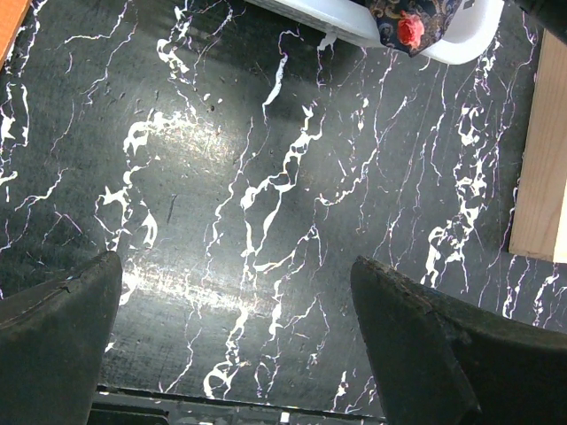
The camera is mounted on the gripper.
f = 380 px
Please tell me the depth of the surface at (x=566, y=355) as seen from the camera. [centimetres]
about 5.6 cm
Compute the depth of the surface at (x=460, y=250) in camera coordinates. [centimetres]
about 44.4 cm
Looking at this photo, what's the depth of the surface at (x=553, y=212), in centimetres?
about 43.5 cm
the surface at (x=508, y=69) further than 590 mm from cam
no
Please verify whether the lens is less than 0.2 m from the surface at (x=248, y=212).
no
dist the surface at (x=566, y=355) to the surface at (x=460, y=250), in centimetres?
about 41.9 cm
